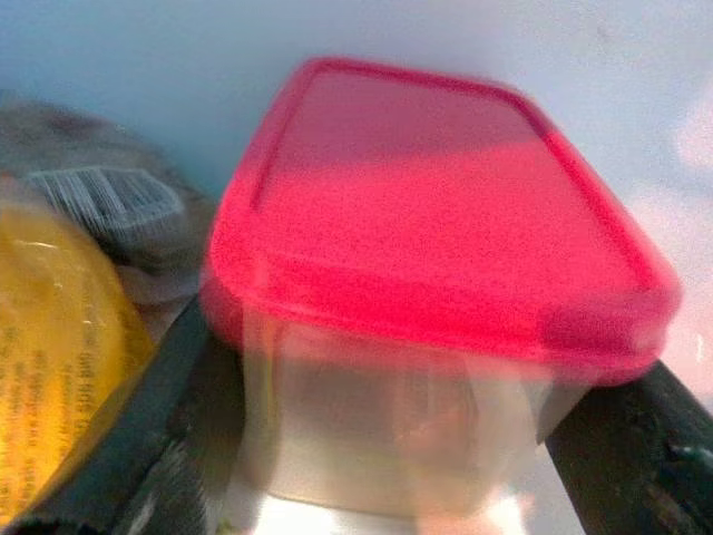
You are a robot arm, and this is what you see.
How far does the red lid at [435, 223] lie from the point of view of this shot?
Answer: 7.1 cm
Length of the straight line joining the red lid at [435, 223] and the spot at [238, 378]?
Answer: 3.9 cm
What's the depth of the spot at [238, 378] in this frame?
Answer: 7.0 cm
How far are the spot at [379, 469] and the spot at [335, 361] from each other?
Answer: 3.4 cm
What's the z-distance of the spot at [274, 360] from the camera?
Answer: 6.3 cm
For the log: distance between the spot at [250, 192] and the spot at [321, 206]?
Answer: 1.2 cm
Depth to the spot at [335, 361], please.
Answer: 6.2 cm
